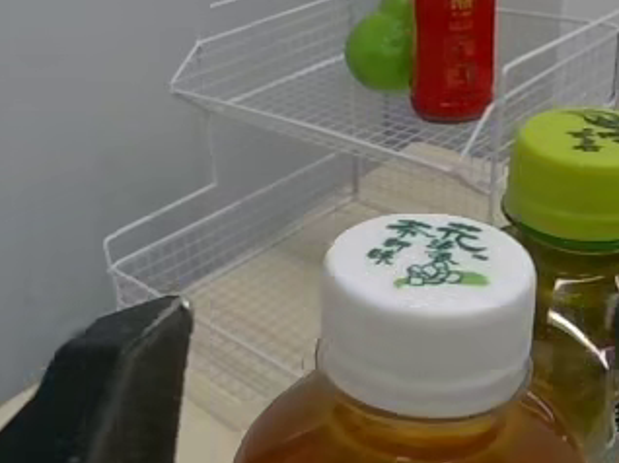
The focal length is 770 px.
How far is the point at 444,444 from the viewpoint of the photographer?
105 mm

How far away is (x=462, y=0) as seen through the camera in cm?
49.6

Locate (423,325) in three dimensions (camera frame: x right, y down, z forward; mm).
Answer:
(14, 12, 93)

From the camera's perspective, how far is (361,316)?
9.7 cm

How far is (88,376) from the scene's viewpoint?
77 millimetres

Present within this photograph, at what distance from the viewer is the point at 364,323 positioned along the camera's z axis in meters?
0.097

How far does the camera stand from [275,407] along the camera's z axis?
4.92 inches

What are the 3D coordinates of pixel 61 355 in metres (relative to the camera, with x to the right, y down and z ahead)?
(-0.026, 0.013, 0.082)

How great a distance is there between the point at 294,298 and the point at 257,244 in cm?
9.7

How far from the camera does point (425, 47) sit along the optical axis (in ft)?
1.709

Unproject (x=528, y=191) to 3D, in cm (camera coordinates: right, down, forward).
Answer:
(4.4, -0.8, 15.3)

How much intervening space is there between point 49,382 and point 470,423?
58 millimetres

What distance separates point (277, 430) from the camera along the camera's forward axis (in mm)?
119

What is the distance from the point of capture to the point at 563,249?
15.3cm

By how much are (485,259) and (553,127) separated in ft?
0.217
